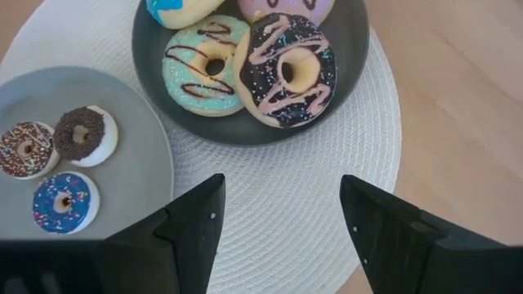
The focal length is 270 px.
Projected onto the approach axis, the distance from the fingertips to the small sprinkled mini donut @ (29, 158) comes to 10.1 cm.
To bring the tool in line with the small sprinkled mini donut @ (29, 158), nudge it left.
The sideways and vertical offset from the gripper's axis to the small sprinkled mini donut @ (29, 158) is 19.8 cm to the left and 2.7 cm down.
